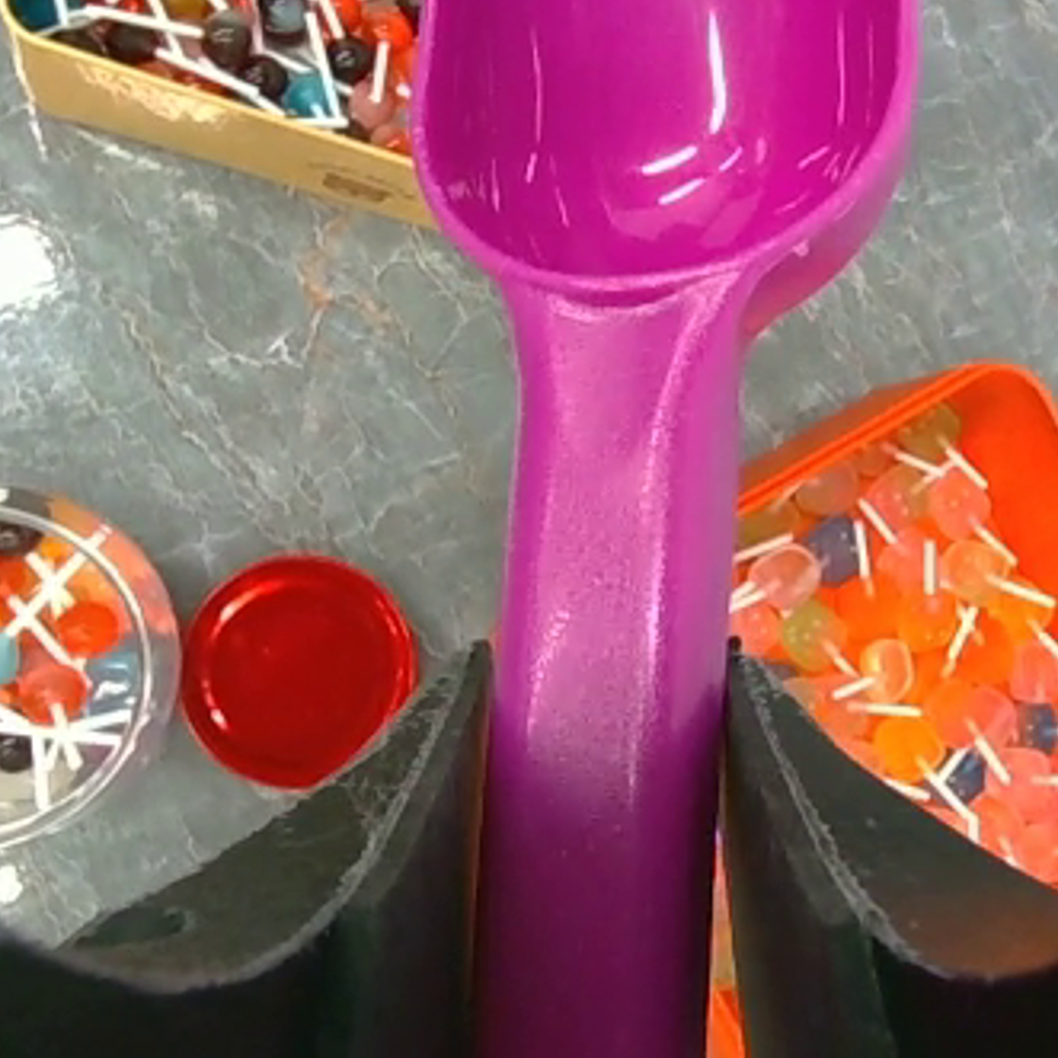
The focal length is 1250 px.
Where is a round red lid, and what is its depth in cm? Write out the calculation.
Location: (298, 660)
Edge pixels: (207, 751), (375, 583)
Apparent size = √((375 − 207)² + (751 − 583)²) = 238 px
Real size ≈ 6.4 cm
Distance from the camera = focal length × real size / apparent size = 1250 × 6.4 / 238 = 33.6 cm
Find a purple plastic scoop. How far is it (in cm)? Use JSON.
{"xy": [669, 78], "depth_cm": 16.7}
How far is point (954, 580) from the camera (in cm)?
42.6
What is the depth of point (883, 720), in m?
0.41
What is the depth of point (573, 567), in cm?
12.7
